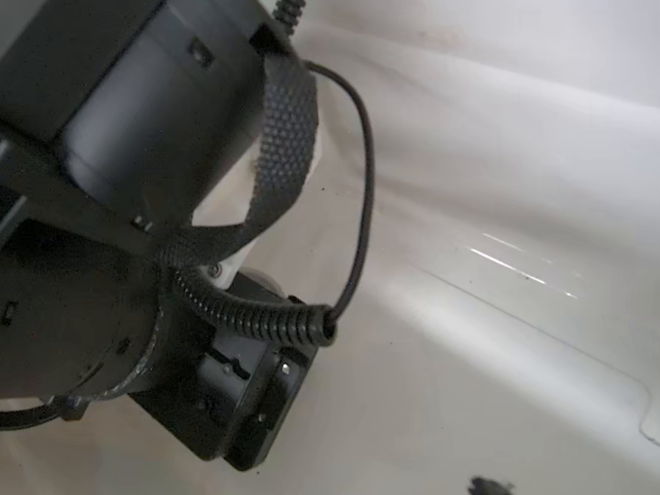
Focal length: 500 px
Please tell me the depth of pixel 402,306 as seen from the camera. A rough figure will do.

Around 29 centimetres.

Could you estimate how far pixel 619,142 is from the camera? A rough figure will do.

19 centimetres, roughly.

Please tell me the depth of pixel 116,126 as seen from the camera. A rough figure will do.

I'd estimate 9 centimetres.

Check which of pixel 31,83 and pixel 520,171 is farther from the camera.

I think pixel 520,171.

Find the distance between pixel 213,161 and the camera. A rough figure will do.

11 centimetres or so.

